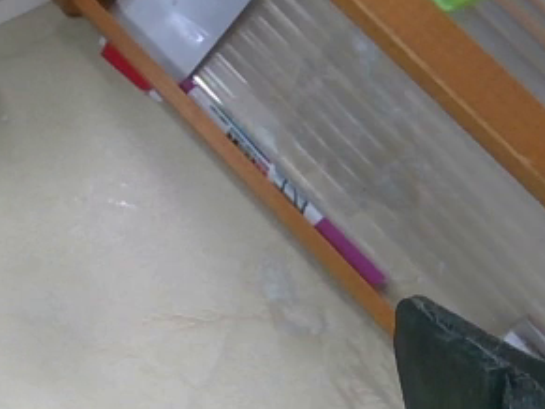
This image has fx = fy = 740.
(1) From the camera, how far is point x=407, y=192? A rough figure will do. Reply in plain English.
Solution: Looking through the camera, point x=407, y=192 is about 384 millimetres away.
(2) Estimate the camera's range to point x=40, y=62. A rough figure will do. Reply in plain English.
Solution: From where the picture was taken, point x=40, y=62 is about 390 millimetres away.
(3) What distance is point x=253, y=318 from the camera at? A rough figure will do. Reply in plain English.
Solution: The z-distance from the camera to point x=253, y=318 is 367 millimetres.
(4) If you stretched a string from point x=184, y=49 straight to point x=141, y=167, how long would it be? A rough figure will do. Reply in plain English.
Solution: A straight line from point x=184, y=49 to point x=141, y=167 would be 65 millimetres long.
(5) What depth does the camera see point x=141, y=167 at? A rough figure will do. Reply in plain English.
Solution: From the viewpoint of this photo, point x=141, y=167 is 381 millimetres away.
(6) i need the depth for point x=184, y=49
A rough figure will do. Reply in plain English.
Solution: The camera sees point x=184, y=49 at a depth of 382 millimetres.
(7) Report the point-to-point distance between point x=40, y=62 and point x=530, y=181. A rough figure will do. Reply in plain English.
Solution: The 3D distance between point x=40, y=62 and point x=530, y=181 comes to 270 millimetres.
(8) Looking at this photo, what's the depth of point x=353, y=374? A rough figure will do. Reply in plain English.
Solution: From the viewpoint of this photo, point x=353, y=374 is 364 millimetres away.
